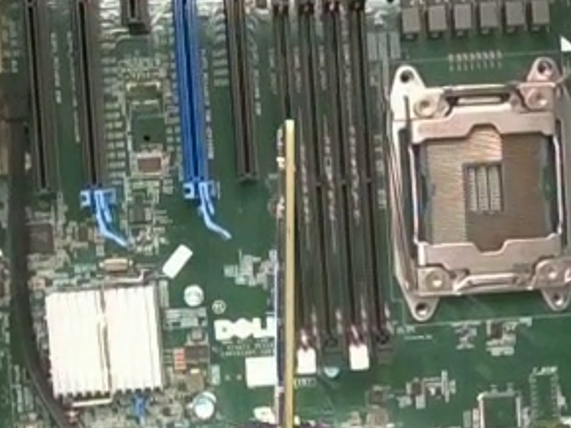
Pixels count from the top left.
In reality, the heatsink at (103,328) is 4.5 cm wide.
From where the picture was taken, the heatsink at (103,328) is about 31.6 cm away.
